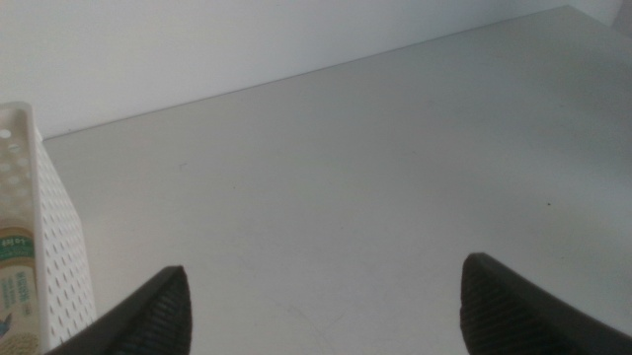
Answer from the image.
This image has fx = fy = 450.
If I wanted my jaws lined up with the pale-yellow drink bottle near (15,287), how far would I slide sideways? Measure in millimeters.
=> Lining my fingers up with the pale-yellow drink bottle near (15,287) takes a sideways move of 238 millimetres left.
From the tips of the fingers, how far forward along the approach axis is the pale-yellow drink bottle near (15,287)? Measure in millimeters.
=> Counting only the direction the gripper points, the pale-yellow drink bottle near (15,287) is ahead of the jaw tips by 196 millimetres.
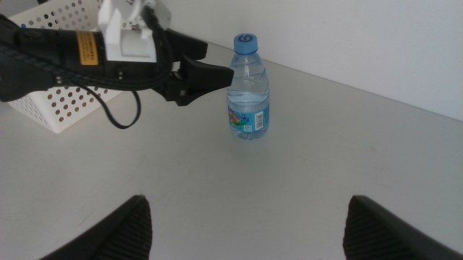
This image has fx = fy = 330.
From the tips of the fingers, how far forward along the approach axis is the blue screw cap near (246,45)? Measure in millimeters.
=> Counting only the direction the gripper points, the blue screw cap near (246,45) is ahead of the jaw tips by 336 millimetres.
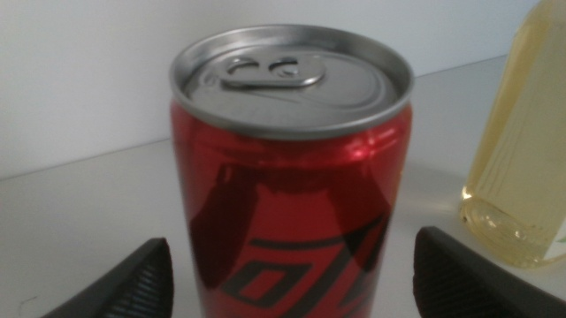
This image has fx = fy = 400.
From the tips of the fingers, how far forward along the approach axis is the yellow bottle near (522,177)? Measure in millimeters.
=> Counting only the direction the gripper points, the yellow bottle near (522,177) is ahead of the jaw tips by 93 millimetres.
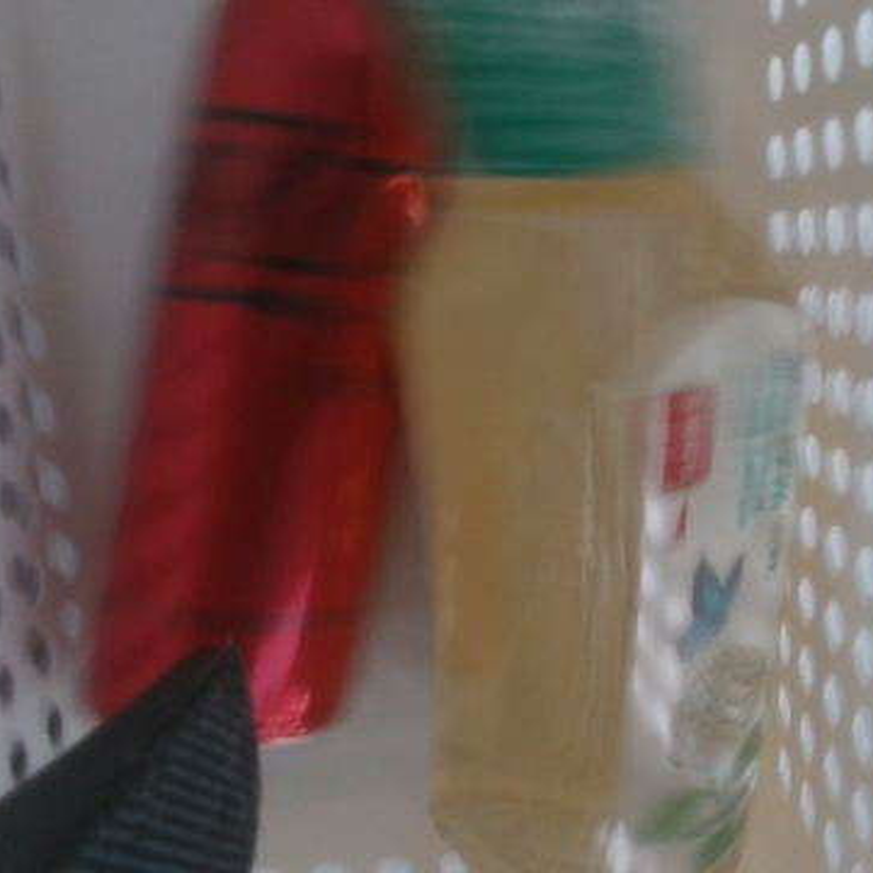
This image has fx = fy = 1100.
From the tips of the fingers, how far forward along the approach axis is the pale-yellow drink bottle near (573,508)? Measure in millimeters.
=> Counting only the direction the gripper points, the pale-yellow drink bottle near (573,508) is ahead of the jaw tips by 51 millimetres.
